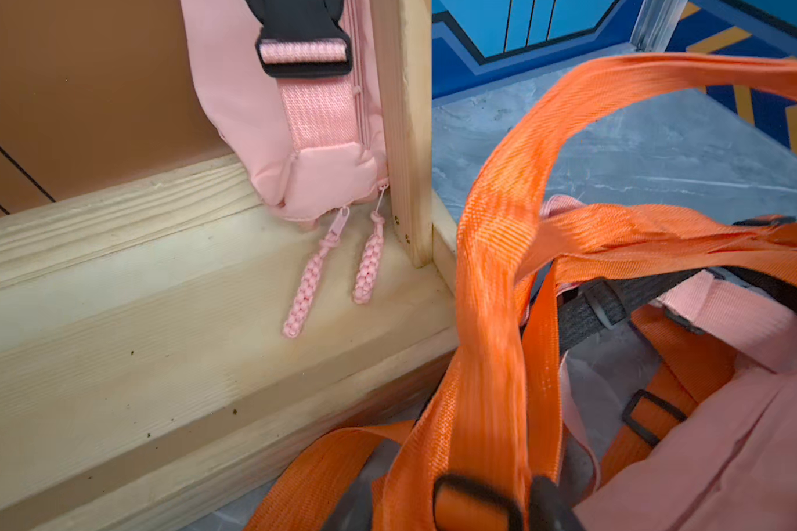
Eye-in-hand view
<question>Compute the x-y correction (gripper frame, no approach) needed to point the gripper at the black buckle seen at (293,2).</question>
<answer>Left by 2.7 in, up by 4.4 in.</answer>
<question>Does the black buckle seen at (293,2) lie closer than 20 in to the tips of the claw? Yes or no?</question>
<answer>Yes.</answer>
